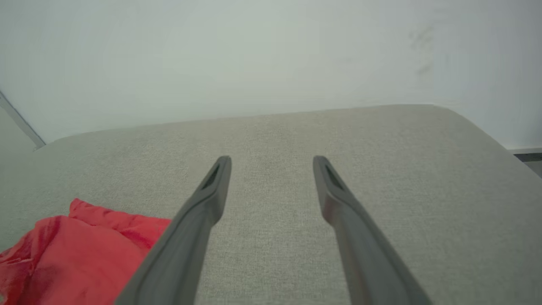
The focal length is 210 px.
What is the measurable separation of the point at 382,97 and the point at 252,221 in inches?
21.94

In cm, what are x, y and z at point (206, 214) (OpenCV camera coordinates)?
(-2.3, 2.4, 7.5)

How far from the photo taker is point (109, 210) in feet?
0.892

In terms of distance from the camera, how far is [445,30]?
49.2cm

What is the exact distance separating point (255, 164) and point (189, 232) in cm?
27.2

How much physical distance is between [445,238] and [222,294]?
23.9 centimetres

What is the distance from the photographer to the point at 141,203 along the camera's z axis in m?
0.301

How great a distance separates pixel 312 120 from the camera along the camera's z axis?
1.445 feet

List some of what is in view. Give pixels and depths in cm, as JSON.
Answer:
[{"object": "garment", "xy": [76, 254], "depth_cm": 21.7}]

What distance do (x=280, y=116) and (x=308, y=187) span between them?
23.1 cm

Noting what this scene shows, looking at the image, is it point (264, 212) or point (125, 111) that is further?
point (125, 111)

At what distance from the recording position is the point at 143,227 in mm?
249

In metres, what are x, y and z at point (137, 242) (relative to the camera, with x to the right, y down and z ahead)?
(-0.151, 0.106, 0.233)

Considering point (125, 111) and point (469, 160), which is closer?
point (469, 160)

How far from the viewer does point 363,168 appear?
0.303 meters

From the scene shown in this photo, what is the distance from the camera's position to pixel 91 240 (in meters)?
0.226

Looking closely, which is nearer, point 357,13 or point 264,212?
point 264,212

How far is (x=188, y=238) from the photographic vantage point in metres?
0.065
